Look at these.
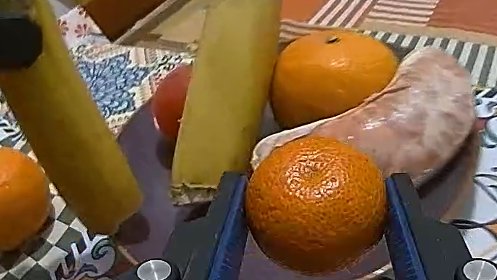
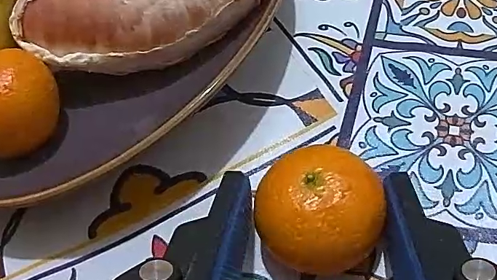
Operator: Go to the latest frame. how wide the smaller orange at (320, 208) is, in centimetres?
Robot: around 3.2 cm
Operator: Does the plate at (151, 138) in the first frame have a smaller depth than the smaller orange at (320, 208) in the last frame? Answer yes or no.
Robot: no
